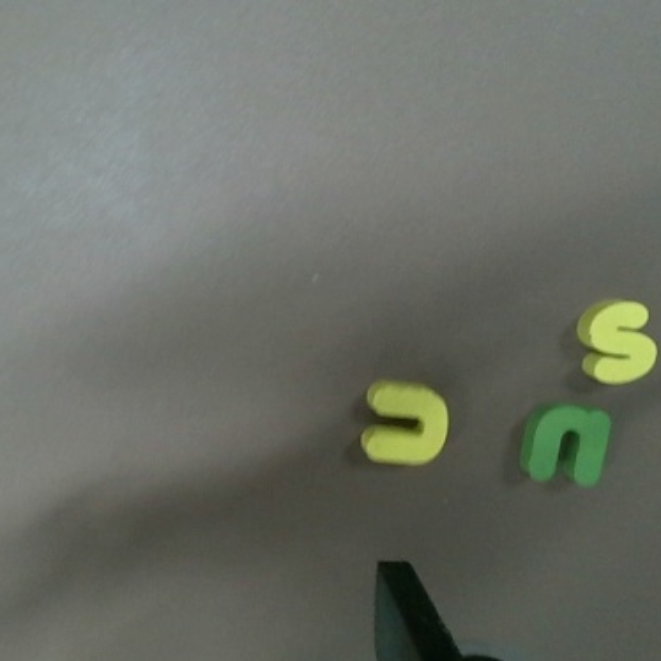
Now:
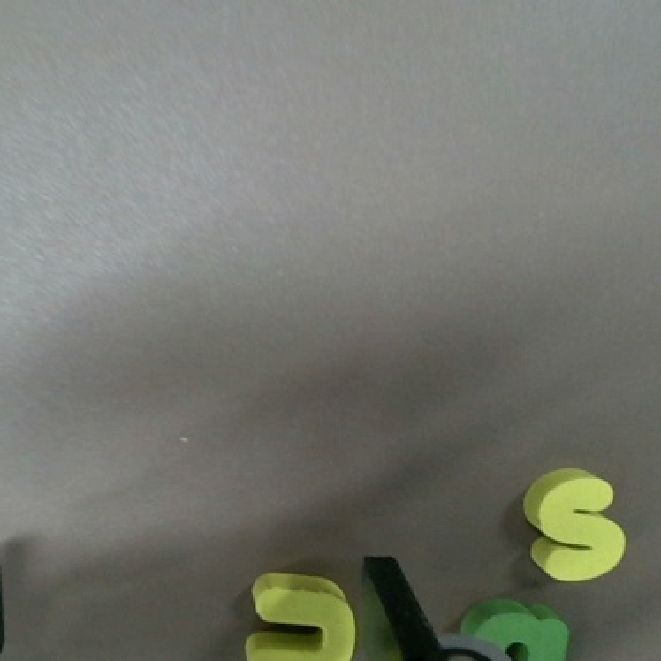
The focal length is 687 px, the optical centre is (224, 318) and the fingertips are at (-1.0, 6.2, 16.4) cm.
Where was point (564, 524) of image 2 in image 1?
[609, 339]
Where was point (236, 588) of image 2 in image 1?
[352, 394]
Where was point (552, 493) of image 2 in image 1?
[600, 315]
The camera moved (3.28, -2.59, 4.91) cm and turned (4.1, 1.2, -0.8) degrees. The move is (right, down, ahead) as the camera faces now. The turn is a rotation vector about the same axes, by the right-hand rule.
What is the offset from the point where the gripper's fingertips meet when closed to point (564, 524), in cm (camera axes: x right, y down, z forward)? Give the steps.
Match in image 1: (609, 339)
Lens distortion: small
Corrected for the turn = (609, 339) rotated by (-4.1, -1.2, 0.8) degrees = (592, 393)
Shift in y = 393 - 524 = -131 px
Pixels from centre = 393 - 318 = 75 px
Depth = (focal length * move down - pixels from centre * move ahead) / shift = (687 * (-2.59) - 75 * 4.91) / (-131) = (-1779.33 - 368.25) / (-131) = -2147.58 / (-131) = 16.4 cm
Right of the camera = (x - centre x) * depth / focal length = (564 - 224) * 16.4 / 687 = 8.1 cm
Down from the camera = (y - centre y) * depth / focal length = (524 - 318) * 16.4 / 687 = 4.9 cm
From the fingertips = (right, down, depth) - fingertips = (8.1, 4.9, 16.4) - (-1.0, 6.2, 16.4) = (9.1, -1.3, 0.0) cm
If I closed now, would that point be between the fingertips? no
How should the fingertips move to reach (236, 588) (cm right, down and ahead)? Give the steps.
Match in image 1: (352, 394)
Lens distortion: small
Corrected for the turn = (352, 394) rotated by (-4.1, -1.2, 0.8) degrees = (337, 446)
Shift in y = 446 - 588 = -142 px
Pixels from centre = 446 - 318 = 128 px
Depth = (focal length * move down - pixels from centre * move ahead) / shift = (687 * (-2.59) - 128 * 4.91) / (-142) = (-1779.33 - 628.48) / (-142) = -2407.81 / (-142) = 17.0 cm
Right of the camera = (x - centre x) * depth / focal length = (236 - 224) * 17.0 / 687 = 0.3 cm
Down from the camera = (y - centre y) * depth / focal length = (588 - 318) * 17.0 / 687 = 6.7 cm
From the fingertips = (right, down, depth) - fingertips = (0.3, 6.7, 17.0) - (-1.0, 6.2, 16.4) = (1.3, 0.5, 0.6) cm
If I closed now, would that point be between the fingertips? maybe
